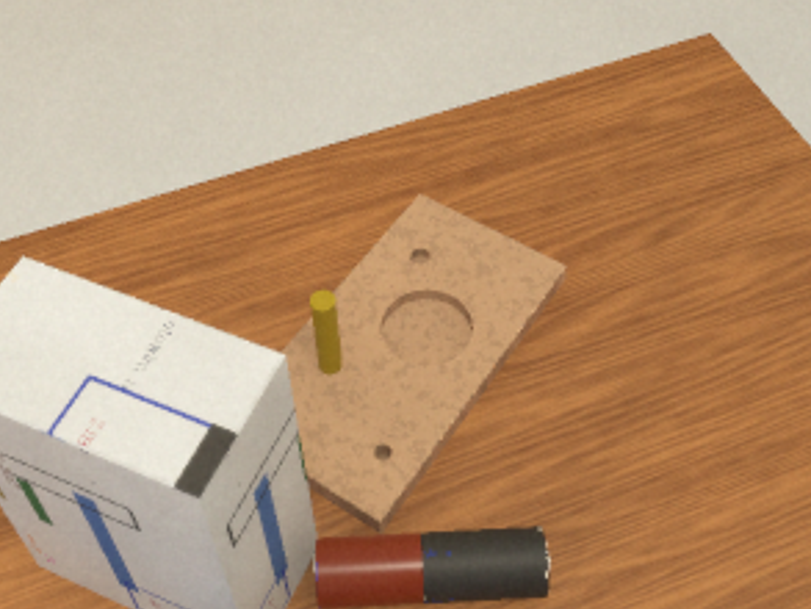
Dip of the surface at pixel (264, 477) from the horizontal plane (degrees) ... 90 deg
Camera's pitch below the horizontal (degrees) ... 54 deg
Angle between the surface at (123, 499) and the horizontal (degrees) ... 90 deg
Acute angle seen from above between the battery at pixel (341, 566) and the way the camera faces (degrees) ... 88 deg
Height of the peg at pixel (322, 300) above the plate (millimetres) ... 38 mm
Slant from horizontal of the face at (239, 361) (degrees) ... 0 deg
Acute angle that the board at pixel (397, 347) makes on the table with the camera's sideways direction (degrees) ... 56 deg
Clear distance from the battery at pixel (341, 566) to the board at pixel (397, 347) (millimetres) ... 6 mm
